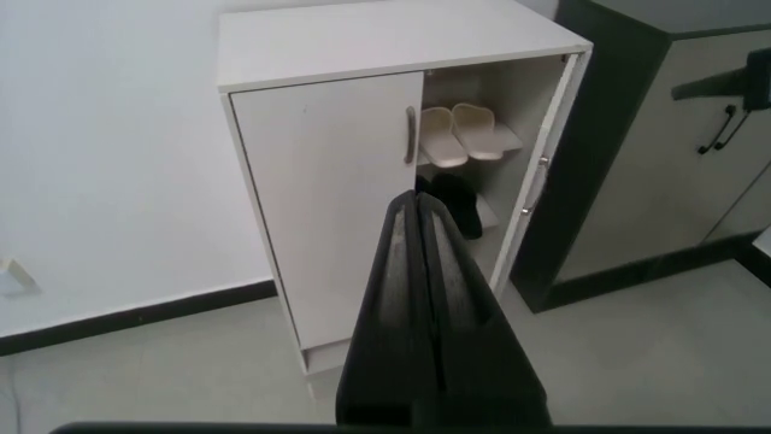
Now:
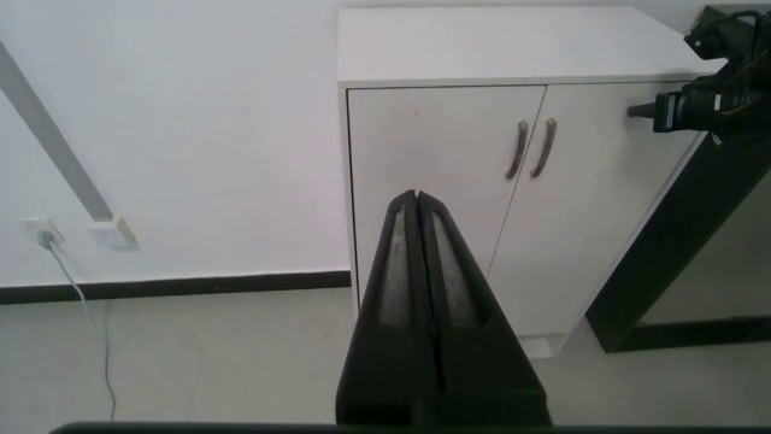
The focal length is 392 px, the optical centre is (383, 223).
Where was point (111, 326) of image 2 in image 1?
[19, 382]
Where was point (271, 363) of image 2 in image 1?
[212, 386]
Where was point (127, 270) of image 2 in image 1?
[30, 318]
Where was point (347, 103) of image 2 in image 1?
[232, 107]
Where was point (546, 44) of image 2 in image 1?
[423, 33]
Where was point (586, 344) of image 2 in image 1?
[515, 309]
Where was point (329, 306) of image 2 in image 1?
[266, 317]
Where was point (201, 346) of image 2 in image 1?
[132, 383]
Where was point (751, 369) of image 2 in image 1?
[651, 305]
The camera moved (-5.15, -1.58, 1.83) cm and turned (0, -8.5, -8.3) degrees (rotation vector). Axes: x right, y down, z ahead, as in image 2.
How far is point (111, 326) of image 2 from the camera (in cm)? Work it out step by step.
Match in image 1: (19, 382)
Lens distortion: small
Without the rotation = (19, 382) rotated by (0, 8.5, 8.3) degrees = (99, 320)
Parallax in x = 99 - 111 = -12 px
Pixels from centre = 99 - 383 = -284 px
Depth = (focal length * move right - pixels from centre * move ahead) / parallax = (392 * (-5.15) - (-284) * 1.83) / (-12) = (-2018.8 - (-519.72)) / (-12) = -1499.08 / (-12) = 124.9 cm
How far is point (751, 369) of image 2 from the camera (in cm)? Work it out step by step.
Match in image 1: (651, 305)
Lens distortion: small
Without the rotation = (651, 305) rotated by (0, 8.5, 8.3) degrees = (729, 362)
Parallax in x = 729 - 751 = -22 px
Pixels from centre = 729 - 383 = 346 px
Depth = (focal length * move right - pixels from centre * move ahead) / parallax = (392 * (-5.15) - 346 * 1.83) / (-22) = (-2018.8 - 633.18) / (-22) = -2651.98 / (-22) = 120.5 cm
